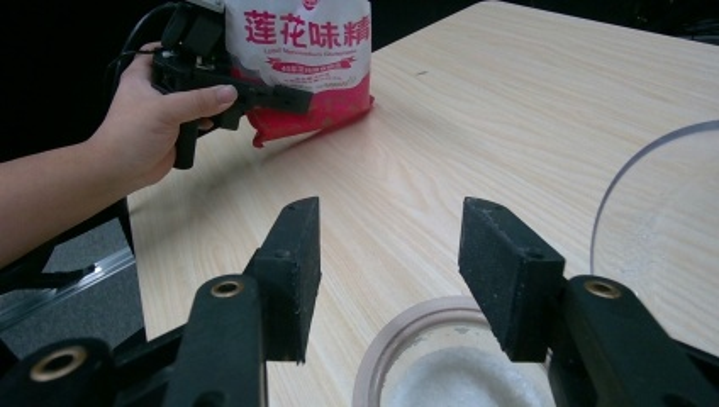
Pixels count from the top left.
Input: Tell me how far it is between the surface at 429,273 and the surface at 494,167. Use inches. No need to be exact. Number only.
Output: 5
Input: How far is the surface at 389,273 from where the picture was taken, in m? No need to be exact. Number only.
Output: 0.27
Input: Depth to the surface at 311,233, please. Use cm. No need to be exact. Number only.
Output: 9
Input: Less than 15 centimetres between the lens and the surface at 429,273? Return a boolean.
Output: False
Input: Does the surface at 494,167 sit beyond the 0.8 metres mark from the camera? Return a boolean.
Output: False
